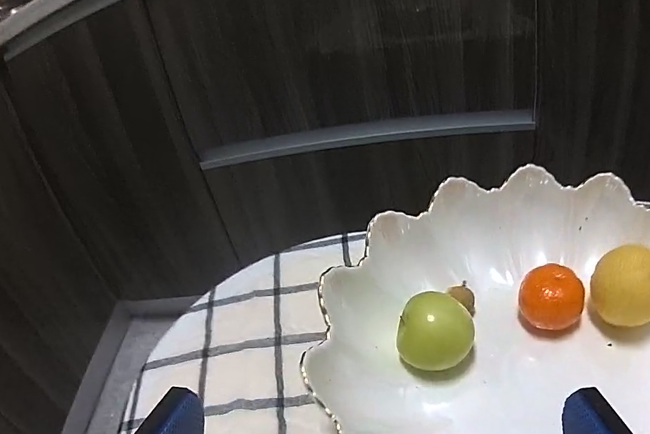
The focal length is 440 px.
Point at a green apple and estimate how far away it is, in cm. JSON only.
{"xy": [436, 331], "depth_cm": 25.1}
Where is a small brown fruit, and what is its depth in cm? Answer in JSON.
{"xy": [461, 296], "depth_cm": 28.4}
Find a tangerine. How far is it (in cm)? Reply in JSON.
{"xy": [552, 296], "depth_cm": 26.6}
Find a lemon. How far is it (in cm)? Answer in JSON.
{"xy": [631, 284], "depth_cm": 24.1}
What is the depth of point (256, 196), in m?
0.78
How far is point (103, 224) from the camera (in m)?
0.81
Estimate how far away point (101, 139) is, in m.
0.68
